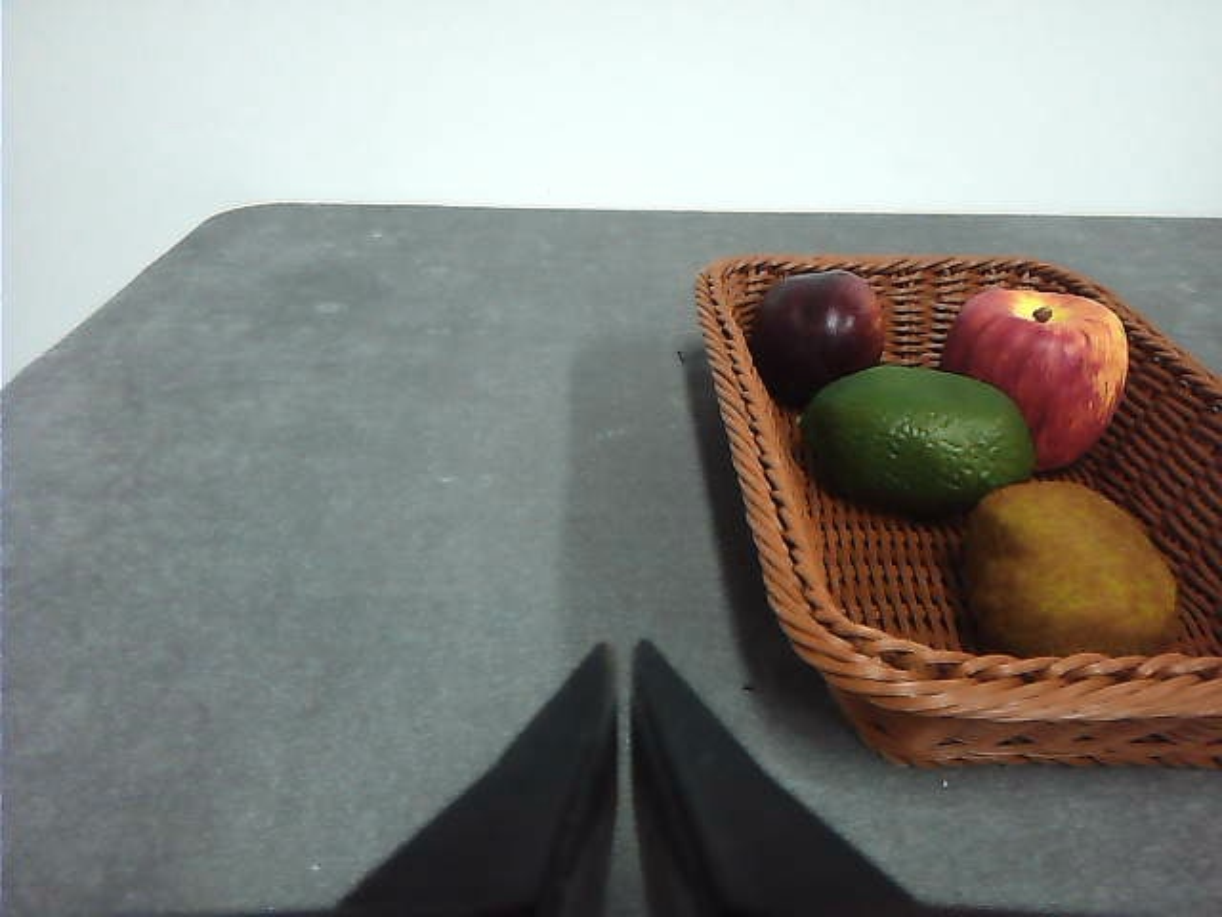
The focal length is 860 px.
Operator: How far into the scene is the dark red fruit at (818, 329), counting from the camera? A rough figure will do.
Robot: 15 inches.
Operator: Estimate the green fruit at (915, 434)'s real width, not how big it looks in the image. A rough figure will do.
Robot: 2 inches.
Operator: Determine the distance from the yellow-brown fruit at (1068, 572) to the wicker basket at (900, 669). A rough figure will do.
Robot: 3 inches.
